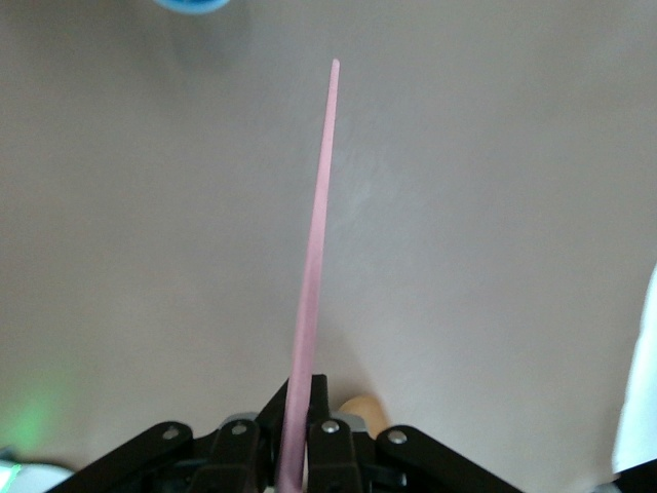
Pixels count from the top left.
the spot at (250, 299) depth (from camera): 49 centimeters
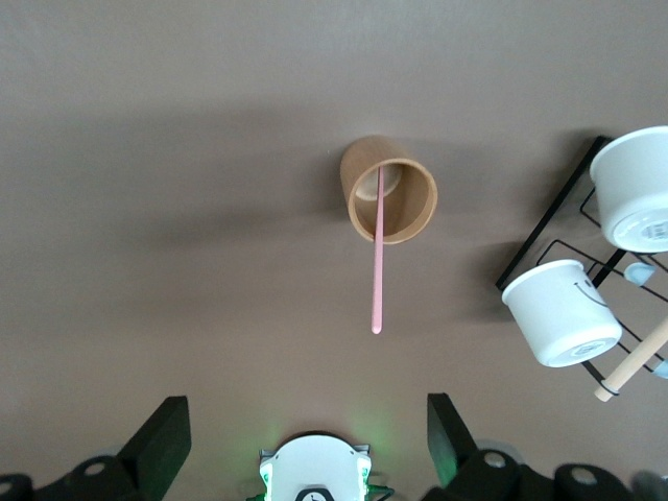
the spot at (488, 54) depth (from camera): 42 centimeters
